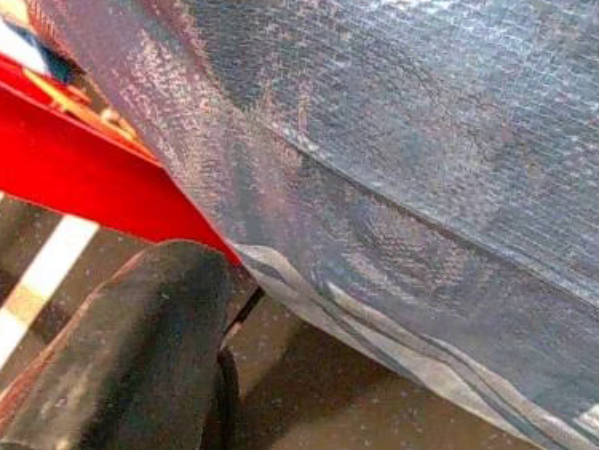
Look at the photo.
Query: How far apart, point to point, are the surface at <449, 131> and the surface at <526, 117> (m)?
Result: Roughly 0.022 m.
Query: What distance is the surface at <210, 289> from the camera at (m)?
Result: Roughly 0.090 m.
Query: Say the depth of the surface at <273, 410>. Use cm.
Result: The surface at <273, 410> sits about 67.3 cm away.
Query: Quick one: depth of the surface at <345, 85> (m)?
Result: About 0.163 m from the camera.
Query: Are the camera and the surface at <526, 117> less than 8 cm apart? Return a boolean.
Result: False
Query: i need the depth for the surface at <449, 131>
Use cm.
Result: The surface at <449, 131> sits about 15.4 cm away.
